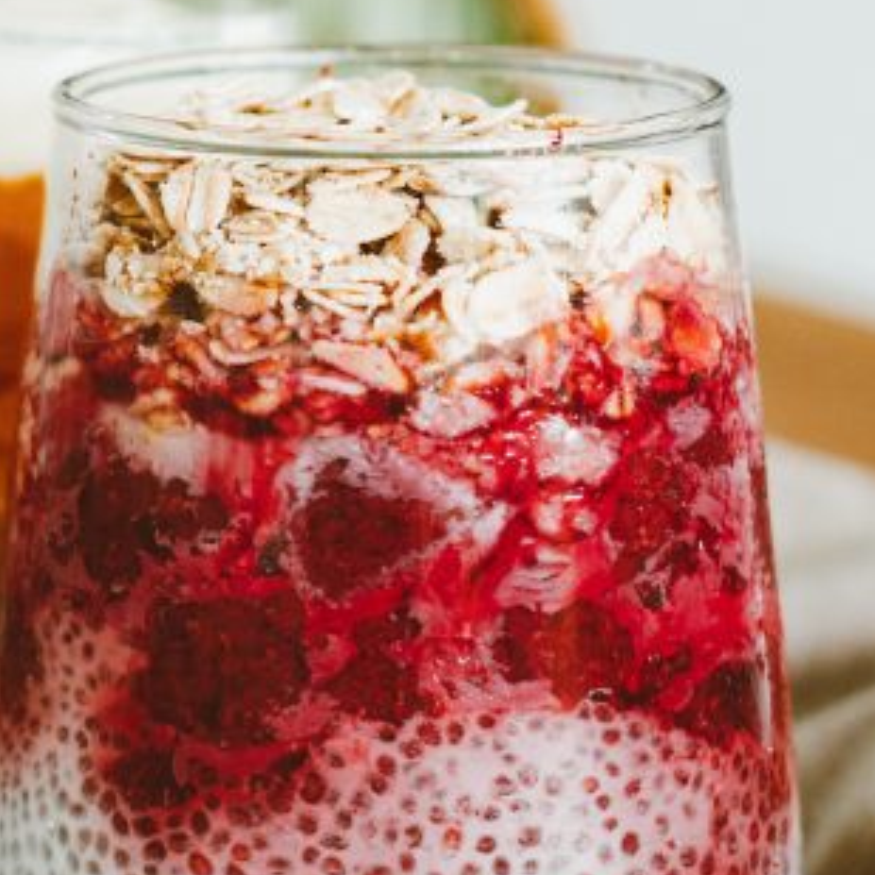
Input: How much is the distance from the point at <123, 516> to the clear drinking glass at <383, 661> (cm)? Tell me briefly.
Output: It comes to 2.6 cm.
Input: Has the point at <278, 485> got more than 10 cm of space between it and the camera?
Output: yep
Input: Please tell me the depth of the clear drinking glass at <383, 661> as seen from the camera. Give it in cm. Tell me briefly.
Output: It's about 31.2 cm away.
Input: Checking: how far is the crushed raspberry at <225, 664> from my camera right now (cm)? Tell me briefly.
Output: 31.6 cm, roughly.
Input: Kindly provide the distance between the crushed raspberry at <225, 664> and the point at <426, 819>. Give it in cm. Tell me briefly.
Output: Estimated: 2.1 cm.
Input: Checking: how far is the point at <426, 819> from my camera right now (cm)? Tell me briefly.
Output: Looks like 31.5 cm.
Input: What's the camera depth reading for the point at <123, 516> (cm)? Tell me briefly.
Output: Around 32.0 cm.
